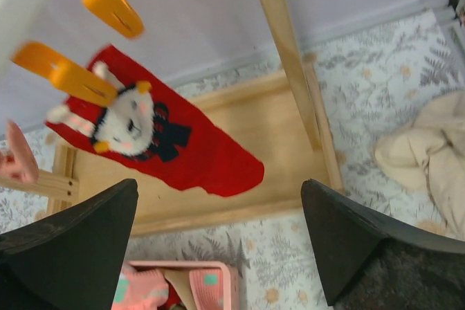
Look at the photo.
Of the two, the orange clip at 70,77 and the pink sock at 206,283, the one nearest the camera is the orange clip.
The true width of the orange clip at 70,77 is 1.6 centimetres.
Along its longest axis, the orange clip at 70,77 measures 5.9 centimetres.
